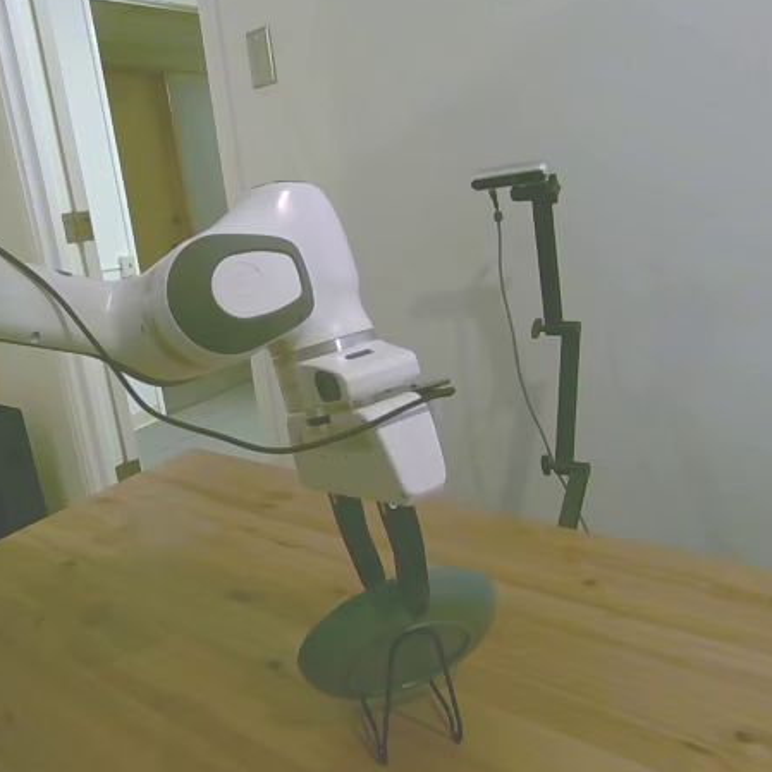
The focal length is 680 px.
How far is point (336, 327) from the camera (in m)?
0.514
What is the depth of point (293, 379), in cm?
52.4
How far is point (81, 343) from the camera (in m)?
0.531
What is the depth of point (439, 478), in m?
0.467
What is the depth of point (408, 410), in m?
0.470
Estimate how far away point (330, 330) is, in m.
0.513
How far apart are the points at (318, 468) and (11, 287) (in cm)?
28.6
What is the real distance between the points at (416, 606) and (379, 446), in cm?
14.2
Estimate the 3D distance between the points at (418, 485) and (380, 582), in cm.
16.8
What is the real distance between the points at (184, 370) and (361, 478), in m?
0.159
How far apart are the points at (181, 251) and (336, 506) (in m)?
0.266
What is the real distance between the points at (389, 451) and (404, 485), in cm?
2.6
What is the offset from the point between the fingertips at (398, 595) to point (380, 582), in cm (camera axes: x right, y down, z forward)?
-1.0, -0.1, 3.4
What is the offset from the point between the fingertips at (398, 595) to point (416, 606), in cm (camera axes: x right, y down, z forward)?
0.8, -0.6, -4.1
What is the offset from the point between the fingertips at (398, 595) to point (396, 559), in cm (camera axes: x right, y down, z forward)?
-0.8, -4.1, -4.2
